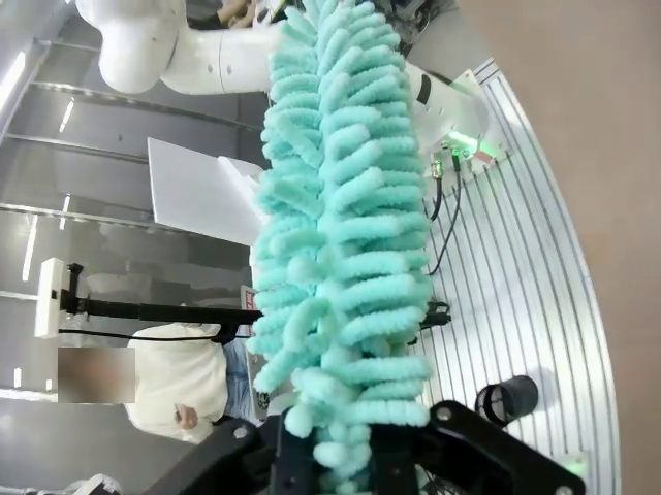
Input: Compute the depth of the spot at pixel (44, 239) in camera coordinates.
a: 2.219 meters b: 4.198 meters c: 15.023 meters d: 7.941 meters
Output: a
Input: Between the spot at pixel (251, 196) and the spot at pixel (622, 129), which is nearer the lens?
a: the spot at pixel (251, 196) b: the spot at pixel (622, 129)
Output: b
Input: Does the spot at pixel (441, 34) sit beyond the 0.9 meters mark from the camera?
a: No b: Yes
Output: b
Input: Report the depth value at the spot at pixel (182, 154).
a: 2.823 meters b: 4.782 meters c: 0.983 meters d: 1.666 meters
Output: c
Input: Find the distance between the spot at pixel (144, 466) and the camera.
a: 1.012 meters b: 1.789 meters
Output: b
